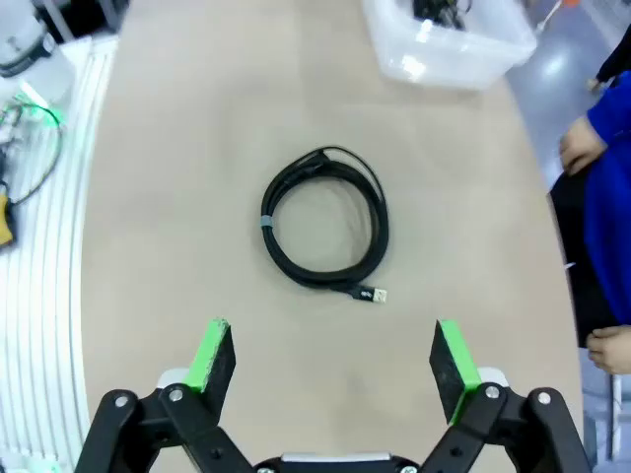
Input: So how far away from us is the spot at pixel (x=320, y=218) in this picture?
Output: Roughly 37.2 cm.
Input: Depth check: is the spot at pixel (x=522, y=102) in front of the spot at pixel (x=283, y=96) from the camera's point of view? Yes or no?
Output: No
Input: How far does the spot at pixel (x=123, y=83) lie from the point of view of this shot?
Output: Estimated at 39.5 cm.
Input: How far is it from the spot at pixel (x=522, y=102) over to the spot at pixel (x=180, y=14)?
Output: Close to 188.2 cm.
